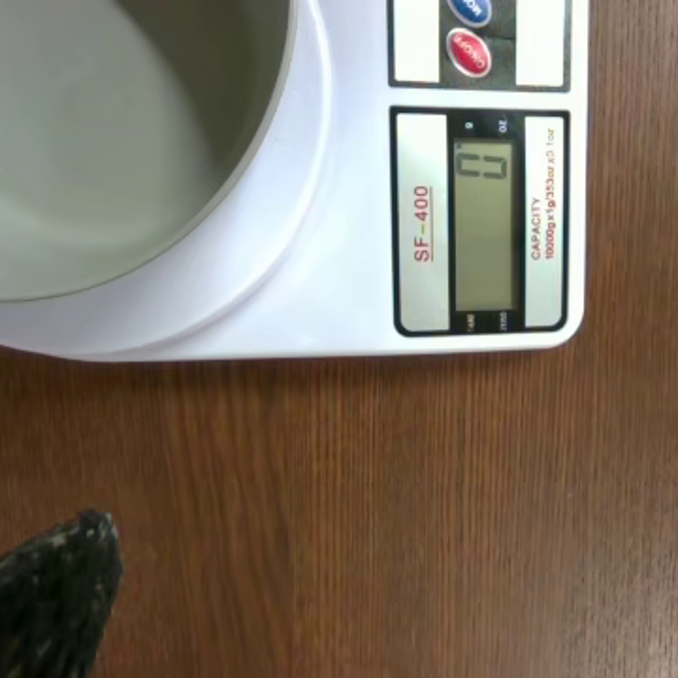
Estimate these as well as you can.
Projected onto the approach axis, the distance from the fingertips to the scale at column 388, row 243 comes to 10.8 centimetres.
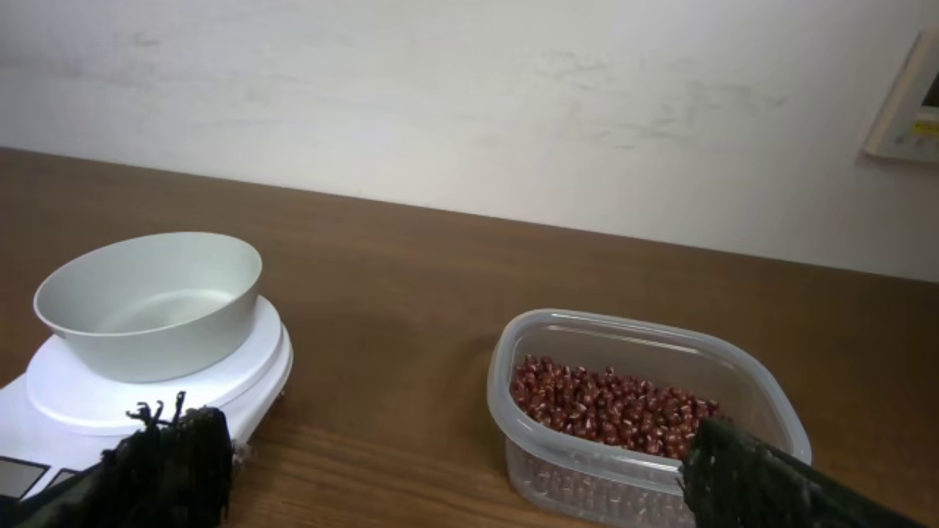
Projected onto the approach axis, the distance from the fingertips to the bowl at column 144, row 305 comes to 21.4 centimetres.
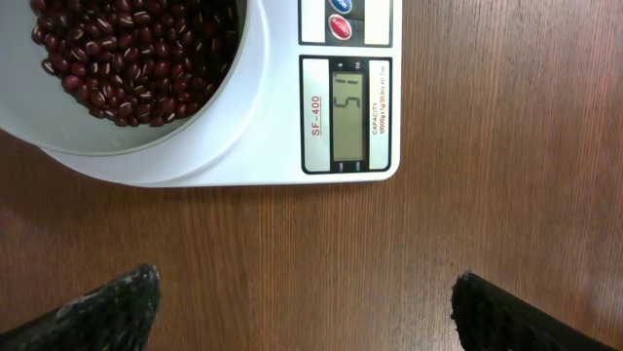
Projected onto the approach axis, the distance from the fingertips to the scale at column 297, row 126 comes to 10.8 centimetres.
